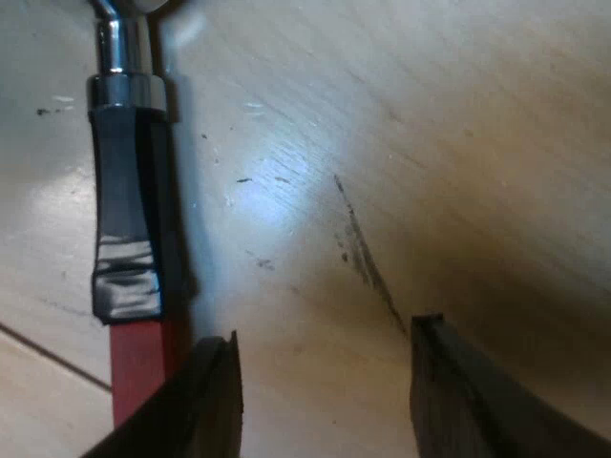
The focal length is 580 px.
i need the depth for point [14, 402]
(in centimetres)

23.2

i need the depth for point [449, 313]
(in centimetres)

21.7

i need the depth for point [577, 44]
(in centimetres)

20.3

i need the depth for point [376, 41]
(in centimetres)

20.7

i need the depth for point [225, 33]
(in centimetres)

21.0

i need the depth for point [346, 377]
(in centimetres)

22.2

